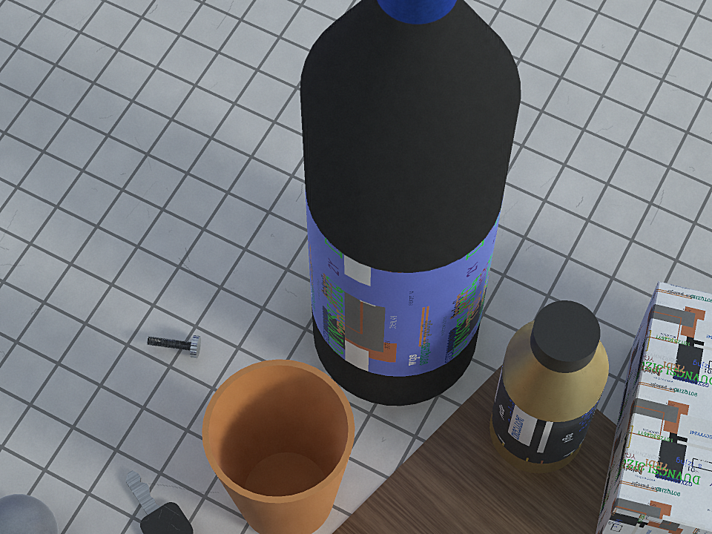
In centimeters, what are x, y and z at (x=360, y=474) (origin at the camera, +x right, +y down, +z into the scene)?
(0.2, 10.6, 77.2)

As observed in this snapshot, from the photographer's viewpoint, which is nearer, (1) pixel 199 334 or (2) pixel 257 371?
(2) pixel 257 371

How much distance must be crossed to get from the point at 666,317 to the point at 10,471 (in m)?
0.339

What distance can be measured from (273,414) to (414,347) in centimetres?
7.7

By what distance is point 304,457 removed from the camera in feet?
2.533

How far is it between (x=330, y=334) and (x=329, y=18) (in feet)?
0.779

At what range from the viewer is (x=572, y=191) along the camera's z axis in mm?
848

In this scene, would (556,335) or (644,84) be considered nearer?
(556,335)

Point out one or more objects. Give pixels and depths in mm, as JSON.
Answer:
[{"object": "cup", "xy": [279, 443], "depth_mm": 765}, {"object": "bolt", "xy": [178, 344], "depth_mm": 796}]

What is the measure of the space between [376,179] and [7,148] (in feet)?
1.133

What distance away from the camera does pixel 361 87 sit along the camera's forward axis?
1.857 feet

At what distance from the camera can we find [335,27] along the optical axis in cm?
58.8

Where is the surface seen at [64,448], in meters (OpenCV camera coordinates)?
(-0.150, 0.093, 0.778)

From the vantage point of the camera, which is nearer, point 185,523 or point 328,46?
point 328,46

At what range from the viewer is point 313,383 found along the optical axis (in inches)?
27.75

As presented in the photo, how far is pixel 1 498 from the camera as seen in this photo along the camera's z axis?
736 mm

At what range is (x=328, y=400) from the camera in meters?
0.706

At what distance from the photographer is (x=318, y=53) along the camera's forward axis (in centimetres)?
59.3
